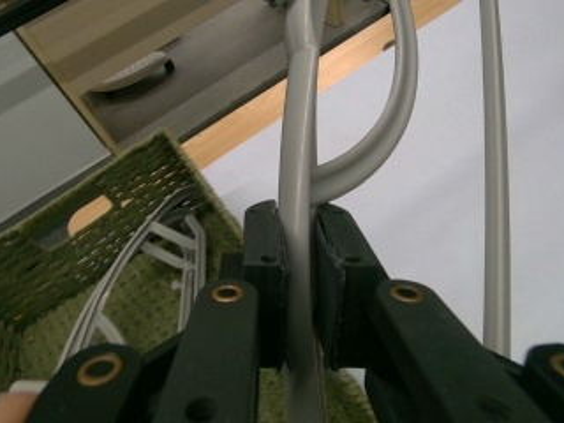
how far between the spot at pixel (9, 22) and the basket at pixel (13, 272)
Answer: 75.6 cm
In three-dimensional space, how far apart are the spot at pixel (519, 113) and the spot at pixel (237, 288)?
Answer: 45.2 cm
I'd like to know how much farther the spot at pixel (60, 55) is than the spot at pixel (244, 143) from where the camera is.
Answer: 68.8 cm
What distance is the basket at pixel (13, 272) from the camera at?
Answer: 34.6 cm
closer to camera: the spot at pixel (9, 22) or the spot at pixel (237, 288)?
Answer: The spot at pixel (237, 288)
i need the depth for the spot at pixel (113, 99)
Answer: 179.0 cm
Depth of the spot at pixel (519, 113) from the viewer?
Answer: 42.4 cm
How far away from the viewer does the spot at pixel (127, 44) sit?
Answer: 128.7 cm
